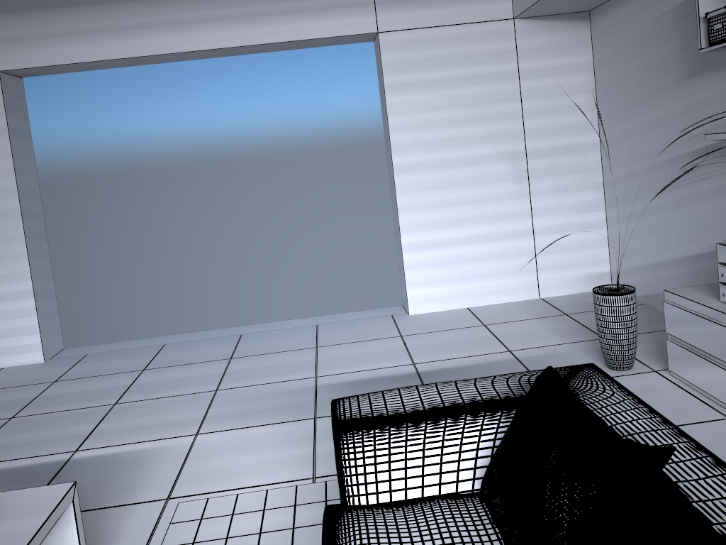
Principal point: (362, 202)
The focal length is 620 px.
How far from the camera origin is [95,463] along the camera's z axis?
2971 mm

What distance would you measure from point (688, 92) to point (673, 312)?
1.41m

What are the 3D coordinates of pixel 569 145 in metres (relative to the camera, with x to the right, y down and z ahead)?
(1.64, -0.45, 4.96)

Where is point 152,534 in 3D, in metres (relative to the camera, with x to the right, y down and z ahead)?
(-0.79, 1.24, 2.34)

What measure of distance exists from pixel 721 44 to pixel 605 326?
1.51 metres

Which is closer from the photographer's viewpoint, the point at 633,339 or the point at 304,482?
the point at 304,482

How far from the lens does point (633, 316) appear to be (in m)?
3.29

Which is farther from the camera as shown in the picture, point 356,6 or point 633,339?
point 356,6

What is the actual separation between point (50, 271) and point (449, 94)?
3512 millimetres

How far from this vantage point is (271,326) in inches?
201

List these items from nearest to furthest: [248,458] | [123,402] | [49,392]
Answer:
[248,458], [123,402], [49,392]

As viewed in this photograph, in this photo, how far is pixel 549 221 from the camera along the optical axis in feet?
16.4

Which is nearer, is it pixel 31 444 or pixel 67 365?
pixel 31 444

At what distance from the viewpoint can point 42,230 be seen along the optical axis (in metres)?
5.02

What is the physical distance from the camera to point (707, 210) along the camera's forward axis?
3.68 meters

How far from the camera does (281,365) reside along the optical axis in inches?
162

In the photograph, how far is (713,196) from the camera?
360cm

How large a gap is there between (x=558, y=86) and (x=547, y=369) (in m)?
3.58

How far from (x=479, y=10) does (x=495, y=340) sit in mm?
2501

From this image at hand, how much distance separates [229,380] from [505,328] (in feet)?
6.20

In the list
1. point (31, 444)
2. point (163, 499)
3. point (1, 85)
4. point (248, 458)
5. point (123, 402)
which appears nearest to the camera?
point (163, 499)

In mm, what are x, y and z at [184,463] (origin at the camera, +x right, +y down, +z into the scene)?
(-818, 1195, 2866)

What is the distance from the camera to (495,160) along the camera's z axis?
4.93 meters
